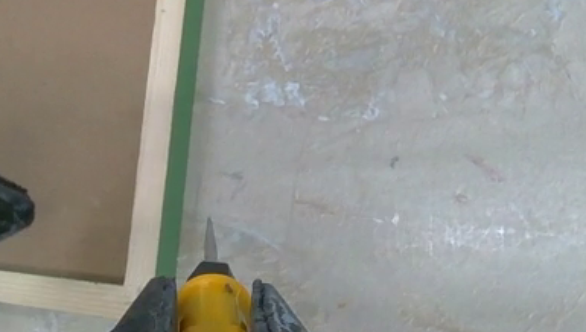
- I need to know: is the surface at (76, 102) over 0.66 m from the camera?
- No.
- Depth to the surface at (492, 34), please.
- 0.281 m.
- At what distance from the camera does the surface at (393, 185) appear?
- 0.282 m.
- What's nearer the camera in this picture, the surface at (32, 99) or the surface at (559, 185)?
- The surface at (559, 185).
